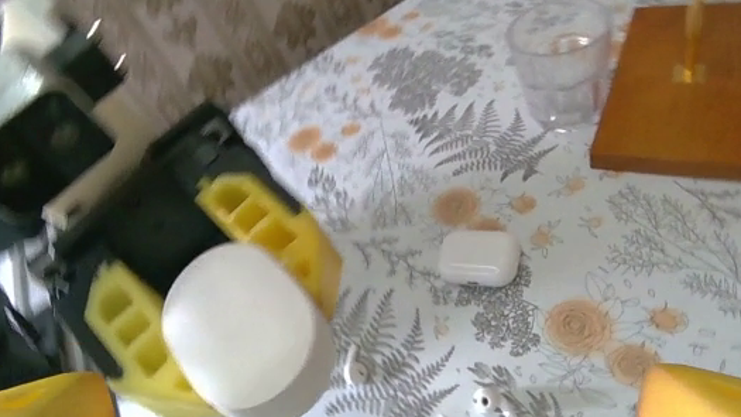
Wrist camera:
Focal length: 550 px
Toward which side of the frame must the earbud at (356, 373) be moved to get to the small white case at (479, 257)? Say left or right. Answer in JSON.
Answer: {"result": "right"}
In the picture, would the wooden block at (664, 126) be moved right or left to get to the earbud at (356, 373)? Answer in JSON.
Answer: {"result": "left"}
Is the width of the small white case at (479, 257) too great for fingers that open to 2 cm? Answer in JSON.
Answer: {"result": true}
vertically in the picture, does the wooden block at (664, 126) go down or up to reach the earbud at (356, 373)? Answer in JSON.
Answer: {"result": "down"}
Given the earbud at (356, 373), is the small white case at (479, 257) down or up from it in the picture? Answer in JSON.
Answer: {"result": "up"}
